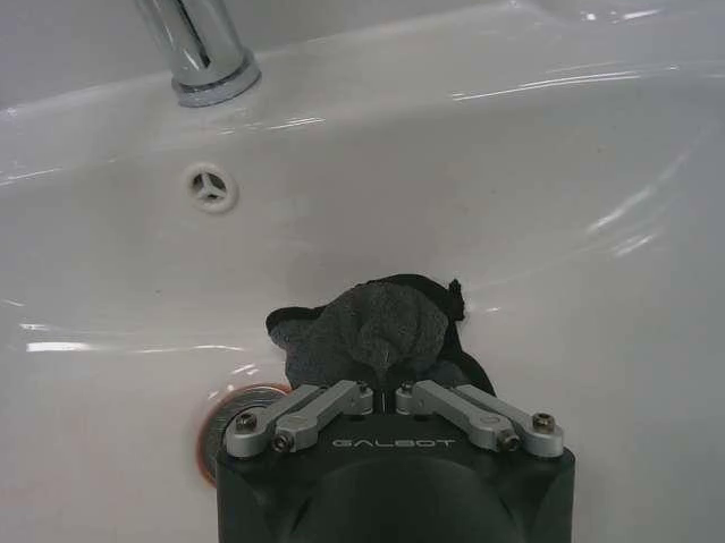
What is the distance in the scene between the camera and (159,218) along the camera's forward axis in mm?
238

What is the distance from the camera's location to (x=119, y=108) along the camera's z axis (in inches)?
9.43

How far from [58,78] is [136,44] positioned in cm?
5.1

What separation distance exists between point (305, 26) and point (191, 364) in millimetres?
232

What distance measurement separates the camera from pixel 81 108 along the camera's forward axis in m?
0.237

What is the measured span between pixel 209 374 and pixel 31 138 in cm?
18.6

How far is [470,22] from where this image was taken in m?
0.228

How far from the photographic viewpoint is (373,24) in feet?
0.746

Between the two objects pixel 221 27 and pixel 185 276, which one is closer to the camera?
pixel 221 27

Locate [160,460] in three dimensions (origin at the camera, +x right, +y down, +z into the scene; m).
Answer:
(-0.135, 0.126, 0.255)

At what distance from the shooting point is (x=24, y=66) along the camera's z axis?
228mm

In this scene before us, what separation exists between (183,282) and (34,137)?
0.124 metres

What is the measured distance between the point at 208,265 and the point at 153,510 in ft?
0.526

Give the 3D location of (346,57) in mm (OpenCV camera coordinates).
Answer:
(-9, -127, 228)

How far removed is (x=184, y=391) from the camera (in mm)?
269

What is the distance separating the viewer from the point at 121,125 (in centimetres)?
23.4

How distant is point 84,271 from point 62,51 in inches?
5.31

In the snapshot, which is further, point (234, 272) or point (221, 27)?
point (234, 272)

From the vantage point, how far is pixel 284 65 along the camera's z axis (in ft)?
0.745

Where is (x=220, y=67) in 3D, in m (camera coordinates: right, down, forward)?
(-0.079, -0.114, 0.213)
